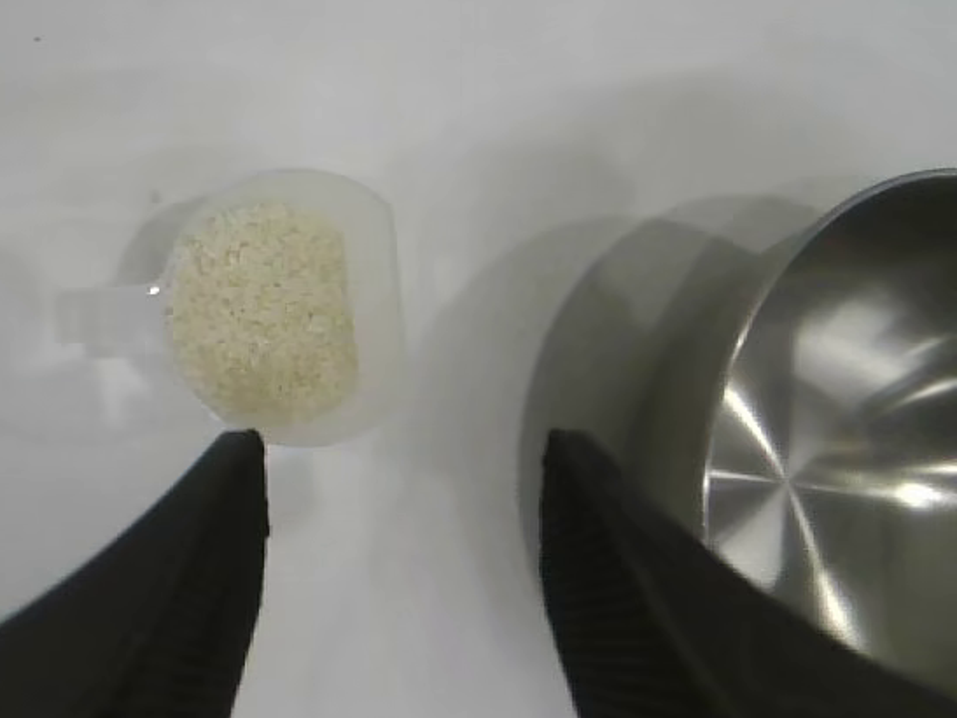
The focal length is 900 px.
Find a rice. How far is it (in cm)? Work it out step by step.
Position in the image: (259, 302)
Opposite edges: (246, 206), (273, 425)
Span in the image = √((273 - 246)² + (425 - 206)²) = 221 px
True span ≈ 6.0 cm
Depth = focal length × true span / span in the image = 900 × 6.0 / 221 = 24.4 cm
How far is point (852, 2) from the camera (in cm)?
40.1
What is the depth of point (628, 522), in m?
0.10
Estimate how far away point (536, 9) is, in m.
0.34
